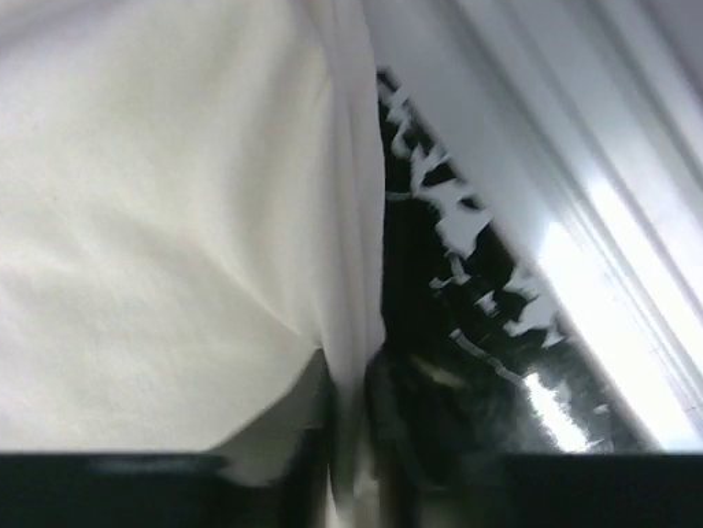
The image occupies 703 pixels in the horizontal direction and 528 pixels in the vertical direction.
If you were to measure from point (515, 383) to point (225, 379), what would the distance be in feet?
0.28

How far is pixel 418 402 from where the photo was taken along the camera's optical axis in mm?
104

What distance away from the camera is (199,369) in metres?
0.15

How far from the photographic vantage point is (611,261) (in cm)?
14.5

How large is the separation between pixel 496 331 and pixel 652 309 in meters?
0.04

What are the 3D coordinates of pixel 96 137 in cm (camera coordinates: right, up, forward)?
(-6.5, 3.2, 13.9)

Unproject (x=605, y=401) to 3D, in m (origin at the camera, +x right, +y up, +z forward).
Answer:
(0.075, -0.041, 0.155)

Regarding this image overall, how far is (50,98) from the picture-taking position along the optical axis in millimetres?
136

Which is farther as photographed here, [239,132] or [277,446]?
[239,132]

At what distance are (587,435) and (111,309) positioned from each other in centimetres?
14.4

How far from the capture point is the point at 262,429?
0.09m

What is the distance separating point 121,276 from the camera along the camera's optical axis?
14.8cm

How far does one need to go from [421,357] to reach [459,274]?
2.8 centimetres

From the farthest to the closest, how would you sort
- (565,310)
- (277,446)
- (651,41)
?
1. (565,310)
2. (651,41)
3. (277,446)

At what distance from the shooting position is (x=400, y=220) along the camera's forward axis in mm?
154

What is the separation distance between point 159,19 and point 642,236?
0.13m

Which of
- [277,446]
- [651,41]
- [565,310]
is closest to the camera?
[277,446]

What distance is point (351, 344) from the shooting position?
0.13 meters

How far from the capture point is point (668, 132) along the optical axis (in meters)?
0.13

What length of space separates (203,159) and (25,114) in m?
0.05

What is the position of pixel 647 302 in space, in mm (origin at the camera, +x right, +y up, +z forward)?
(81, -11, 145)

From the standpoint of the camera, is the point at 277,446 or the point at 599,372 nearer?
the point at 277,446

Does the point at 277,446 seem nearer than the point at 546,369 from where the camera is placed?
Yes
